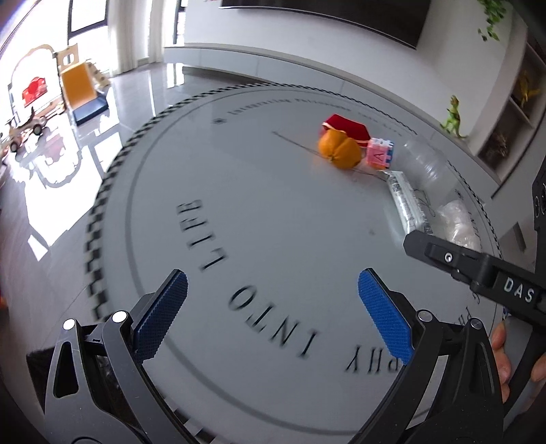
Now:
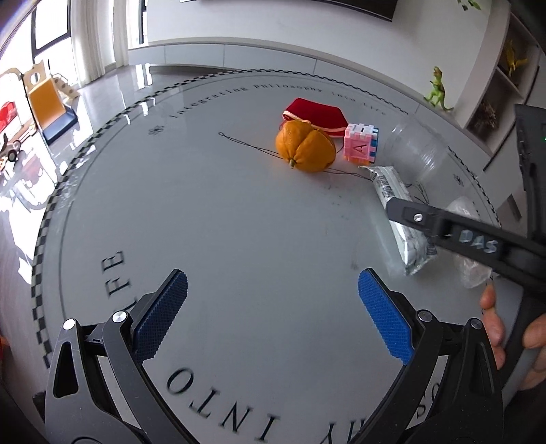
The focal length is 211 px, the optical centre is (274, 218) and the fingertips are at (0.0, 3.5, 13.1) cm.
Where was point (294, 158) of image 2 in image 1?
[333, 155]
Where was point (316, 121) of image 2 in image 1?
[348, 133]
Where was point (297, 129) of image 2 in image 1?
[337, 135]
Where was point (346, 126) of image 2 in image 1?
[369, 139]
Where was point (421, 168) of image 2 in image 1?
[426, 177]
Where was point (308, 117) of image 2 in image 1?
[342, 129]
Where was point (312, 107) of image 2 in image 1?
[345, 122]
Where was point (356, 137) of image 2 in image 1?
[376, 147]
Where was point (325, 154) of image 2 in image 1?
[354, 156]
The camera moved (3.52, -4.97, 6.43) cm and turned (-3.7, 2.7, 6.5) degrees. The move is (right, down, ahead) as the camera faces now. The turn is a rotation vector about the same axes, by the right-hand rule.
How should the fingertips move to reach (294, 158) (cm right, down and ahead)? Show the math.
Same point in image 1: (333, 155)
Lens distortion: too large to triangulate
Estimated depth ≈ 19.2 cm
Right of the camera ≈ 1.9 cm
Down from the camera ≈ -5.7 cm
Offset = (right, down, depth) - fingertips = (1.9, -5.7, 19.2) - (0.0, 3.5, 13.1) = (1.9, -9.2, 6.1) cm
Would the fingertips close on that exact spot? no
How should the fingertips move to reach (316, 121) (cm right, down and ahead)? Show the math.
Same point in image 1: (348, 133)
Lens distortion: too large to triangulate
Estimated depth ≈ 25.0 cm
Right of the camera ≈ 5.5 cm
Down from the camera ≈ -12.7 cm
Offset = (right, down, depth) - fingertips = (5.5, -12.7, 25.0) - (0.0, 3.5, 13.1) = (5.5, -16.2, 11.9) cm
Would the fingertips close on that exact spot? no
